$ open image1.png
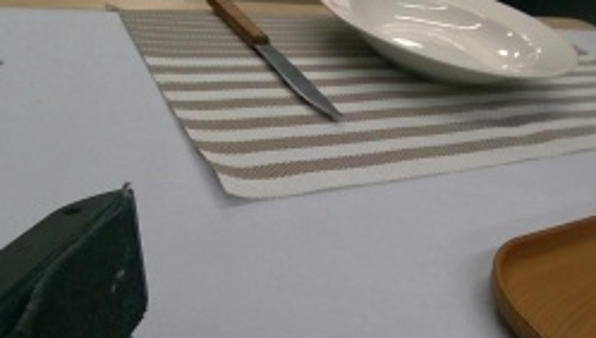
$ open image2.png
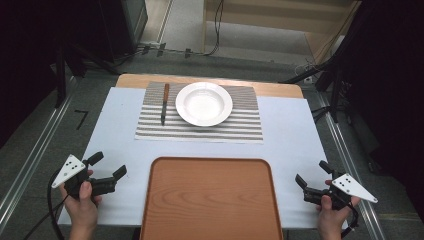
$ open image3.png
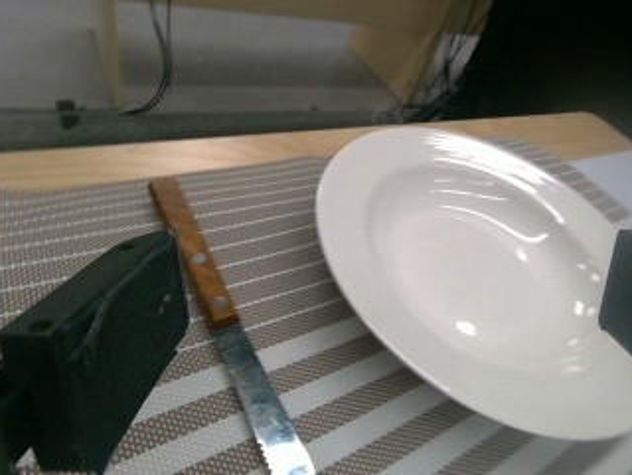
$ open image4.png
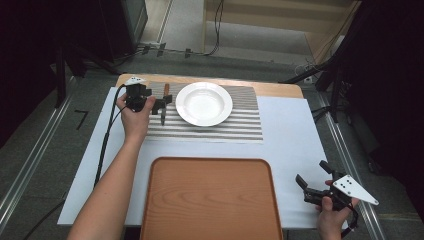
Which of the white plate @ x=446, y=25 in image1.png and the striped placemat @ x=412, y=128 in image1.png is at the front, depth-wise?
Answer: The striped placemat.
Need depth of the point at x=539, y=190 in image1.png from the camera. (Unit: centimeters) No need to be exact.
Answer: ~28cm.
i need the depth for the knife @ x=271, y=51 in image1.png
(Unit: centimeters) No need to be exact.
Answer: ~37cm.
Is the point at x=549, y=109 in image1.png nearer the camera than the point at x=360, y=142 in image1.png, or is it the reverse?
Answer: The point at x=360, y=142 in image1.png.
